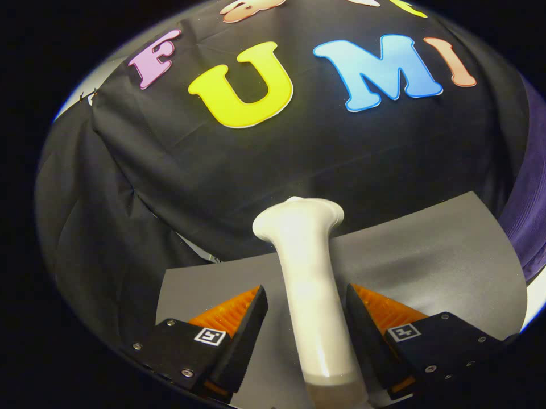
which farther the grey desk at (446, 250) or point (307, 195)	point (307, 195)
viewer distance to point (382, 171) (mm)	548
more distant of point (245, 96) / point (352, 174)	point (352, 174)
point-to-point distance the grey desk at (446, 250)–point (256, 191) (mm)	596
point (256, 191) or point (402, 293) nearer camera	point (402, 293)
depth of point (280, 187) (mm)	643
